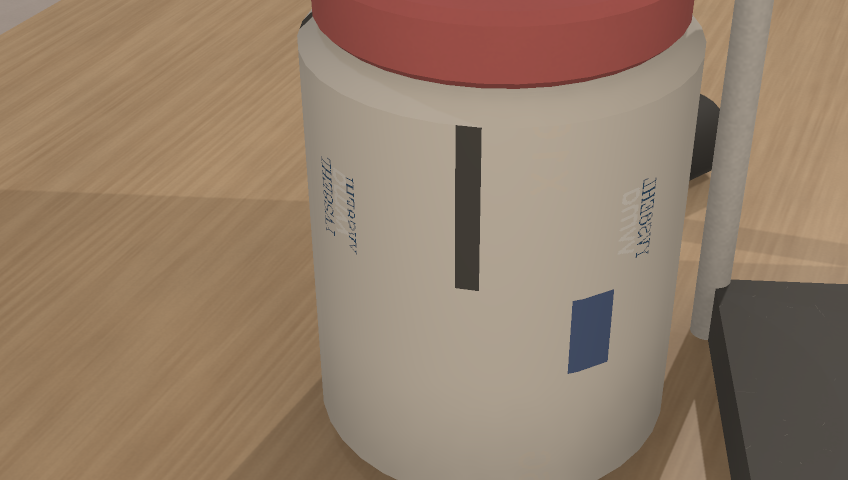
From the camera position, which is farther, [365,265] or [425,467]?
[425,467]

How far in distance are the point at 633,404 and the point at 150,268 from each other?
0.507 feet

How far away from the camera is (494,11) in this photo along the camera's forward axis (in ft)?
0.70

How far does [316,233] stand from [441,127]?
54 millimetres

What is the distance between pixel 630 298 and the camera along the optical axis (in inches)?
9.99

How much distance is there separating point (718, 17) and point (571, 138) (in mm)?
304

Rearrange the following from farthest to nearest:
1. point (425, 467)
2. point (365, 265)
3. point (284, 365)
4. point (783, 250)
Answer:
point (783, 250) > point (284, 365) > point (425, 467) > point (365, 265)

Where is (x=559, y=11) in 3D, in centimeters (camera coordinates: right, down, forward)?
(2.4, -4.0, 21.5)

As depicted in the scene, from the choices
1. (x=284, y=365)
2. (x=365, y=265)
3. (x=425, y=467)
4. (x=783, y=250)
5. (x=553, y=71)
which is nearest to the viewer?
(x=553, y=71)

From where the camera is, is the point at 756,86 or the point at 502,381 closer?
the point at 502,381

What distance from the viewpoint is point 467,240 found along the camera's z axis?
0.24 metres

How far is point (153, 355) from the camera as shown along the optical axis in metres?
0.33

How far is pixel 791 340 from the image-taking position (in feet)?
0.99

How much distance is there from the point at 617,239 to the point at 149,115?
243mm

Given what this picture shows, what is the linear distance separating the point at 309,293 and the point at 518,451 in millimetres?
103

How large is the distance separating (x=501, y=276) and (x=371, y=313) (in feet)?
0.11

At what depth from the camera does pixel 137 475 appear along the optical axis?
0.29 m

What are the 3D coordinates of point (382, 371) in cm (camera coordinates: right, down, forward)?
(-0.9, 2.8, 26.3)

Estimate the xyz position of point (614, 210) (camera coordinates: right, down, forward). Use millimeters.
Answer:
(36, -6, 237)

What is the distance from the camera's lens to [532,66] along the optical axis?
8.61 inches

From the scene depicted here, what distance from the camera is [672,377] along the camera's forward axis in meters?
0.32

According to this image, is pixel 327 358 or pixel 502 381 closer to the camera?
pixel 502 381

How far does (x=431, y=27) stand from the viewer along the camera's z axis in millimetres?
217
